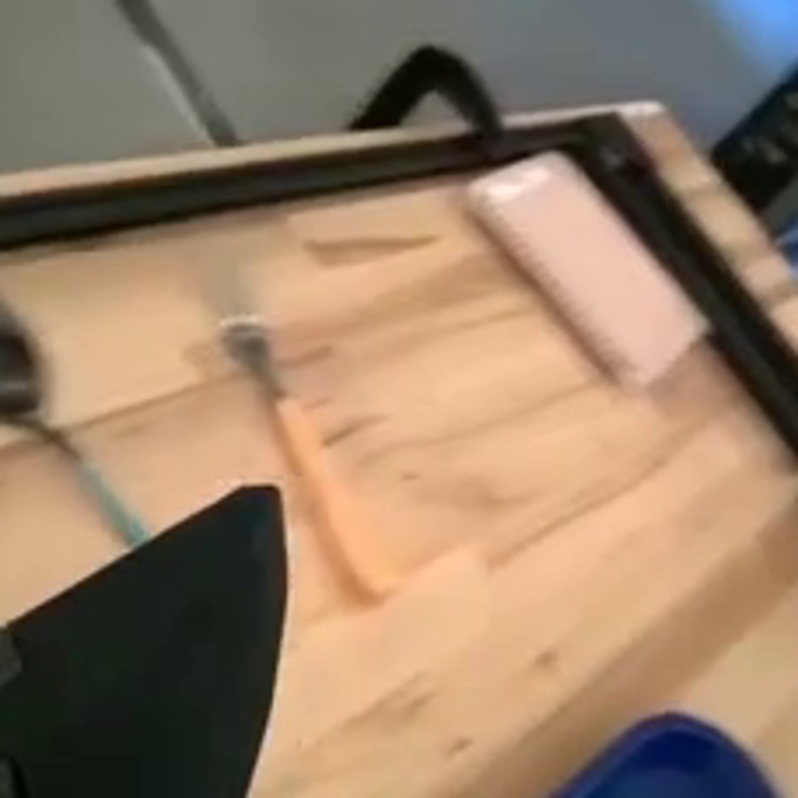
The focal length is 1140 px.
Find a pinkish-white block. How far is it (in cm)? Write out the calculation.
Pixel: (582, 267)
Opposite edges: (507, 170), (673, 364)
Size in pixels = √((673 - 507)² + (364 - 170)²) = 255 px
Real size ≈ 18.4 cm
Distance = focal length × real size / size in pixels = 1140 × 18.4 / 255 = 82.3 cm
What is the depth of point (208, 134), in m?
2.073
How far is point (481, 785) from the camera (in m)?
0.528
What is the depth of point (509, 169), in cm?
82.9
